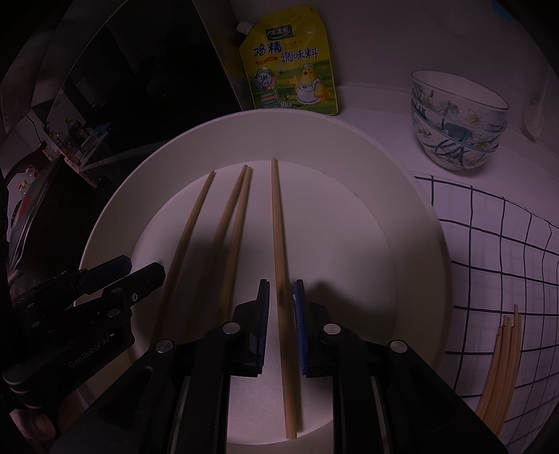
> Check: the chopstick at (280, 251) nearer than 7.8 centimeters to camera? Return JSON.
{"estimate": false}
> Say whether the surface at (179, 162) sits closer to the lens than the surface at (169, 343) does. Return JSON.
{"estimate": false}
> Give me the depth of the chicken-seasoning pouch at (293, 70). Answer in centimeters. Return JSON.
{"estimate_cm": 22.8}
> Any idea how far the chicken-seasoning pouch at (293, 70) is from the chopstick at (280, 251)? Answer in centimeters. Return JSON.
{"estimate_cm": 25.0}
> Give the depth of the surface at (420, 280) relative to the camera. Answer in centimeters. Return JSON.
{"estimate_cm": 9.9}
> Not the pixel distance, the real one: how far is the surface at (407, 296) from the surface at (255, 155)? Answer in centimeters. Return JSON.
{"estimate_cm": 18.6}
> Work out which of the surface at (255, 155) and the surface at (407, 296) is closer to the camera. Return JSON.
{"estimate": "surface at (407, 296)"}
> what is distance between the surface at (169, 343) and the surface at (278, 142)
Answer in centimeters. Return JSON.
{"estimate_cm": 18.3}
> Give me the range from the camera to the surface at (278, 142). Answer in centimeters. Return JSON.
{"estimate_cm": 18.8}
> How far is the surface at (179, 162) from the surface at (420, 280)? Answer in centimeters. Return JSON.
{"estimate_cm": 23.9}
